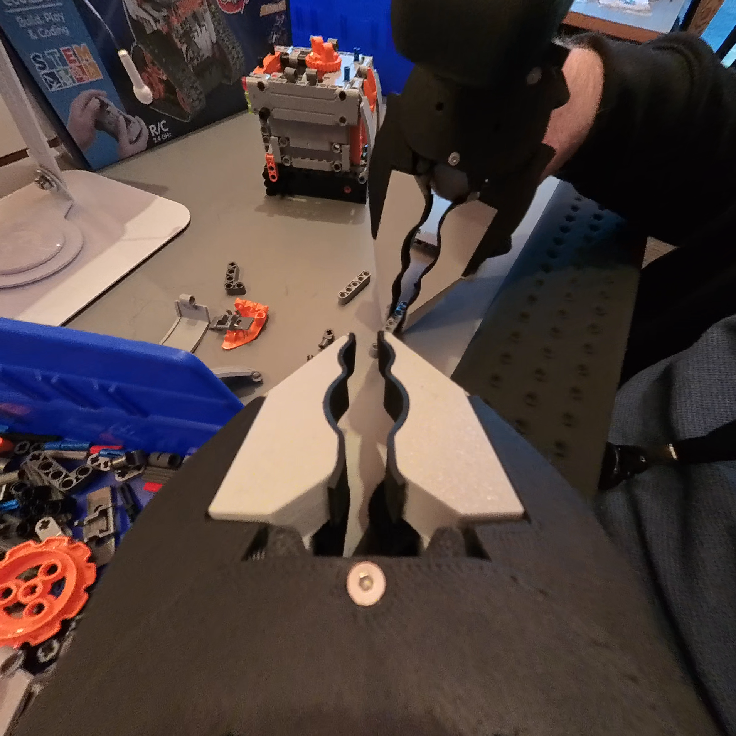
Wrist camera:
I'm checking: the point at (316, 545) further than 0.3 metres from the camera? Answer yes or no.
No.
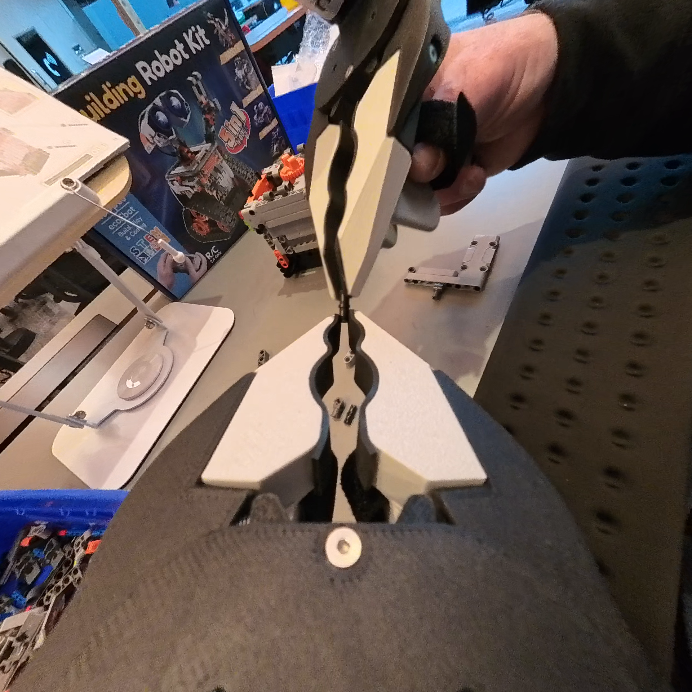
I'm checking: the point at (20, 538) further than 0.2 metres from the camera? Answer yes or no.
Yes.
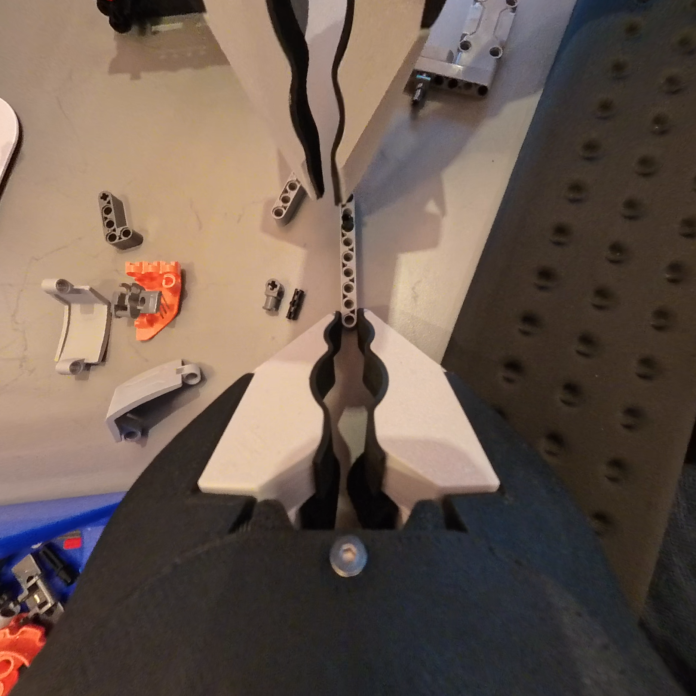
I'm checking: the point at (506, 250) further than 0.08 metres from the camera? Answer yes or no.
Yes.
